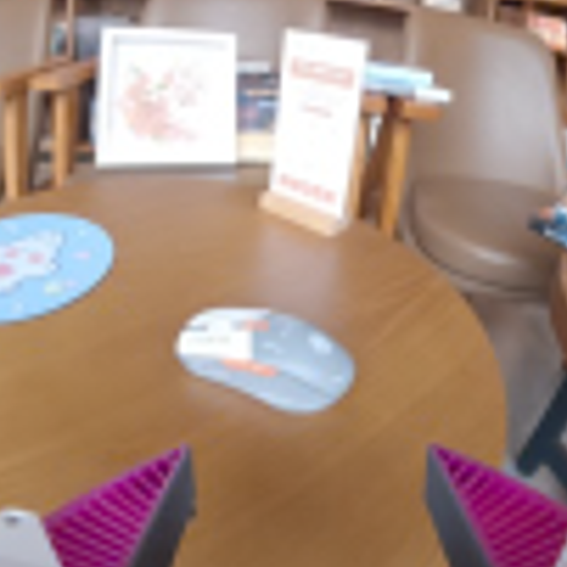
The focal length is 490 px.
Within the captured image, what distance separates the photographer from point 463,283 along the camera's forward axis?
0.816 m

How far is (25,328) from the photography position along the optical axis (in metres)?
0.363

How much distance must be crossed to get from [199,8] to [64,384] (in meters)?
1.011

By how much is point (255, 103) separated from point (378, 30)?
4.365ft

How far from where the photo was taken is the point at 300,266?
486 millimetres

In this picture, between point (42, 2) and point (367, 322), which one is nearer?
point (367, 322)

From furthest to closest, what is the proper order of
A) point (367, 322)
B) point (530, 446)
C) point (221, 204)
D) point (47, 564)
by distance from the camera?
1. point (530, 446)
2. point (221, 204)
3. point (367, 322)
4. point (47, 564)

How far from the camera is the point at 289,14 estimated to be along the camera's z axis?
40.51 inches

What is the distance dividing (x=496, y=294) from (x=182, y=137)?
668 mm

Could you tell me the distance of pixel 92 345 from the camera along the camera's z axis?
35.8 cm

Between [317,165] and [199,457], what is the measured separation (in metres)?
0.356

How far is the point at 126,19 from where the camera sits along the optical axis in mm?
1756

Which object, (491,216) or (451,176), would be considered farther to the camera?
(451,176)

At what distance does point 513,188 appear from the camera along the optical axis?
3.548 feet

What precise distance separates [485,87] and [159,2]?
0.826 m

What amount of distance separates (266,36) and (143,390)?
959mm

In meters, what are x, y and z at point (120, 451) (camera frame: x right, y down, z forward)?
(-0.102, 0.104, 0.281)

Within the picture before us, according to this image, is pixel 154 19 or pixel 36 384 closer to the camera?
pixel 36 384

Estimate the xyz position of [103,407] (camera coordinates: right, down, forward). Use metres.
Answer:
(-0.122, 0.083, 0.309)

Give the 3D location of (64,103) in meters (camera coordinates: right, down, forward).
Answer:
(-0.443, -0.353, 0.867)

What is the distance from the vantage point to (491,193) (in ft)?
3.366

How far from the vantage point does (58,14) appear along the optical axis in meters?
1.869

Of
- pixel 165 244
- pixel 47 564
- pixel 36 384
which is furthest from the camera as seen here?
pixel 165 244
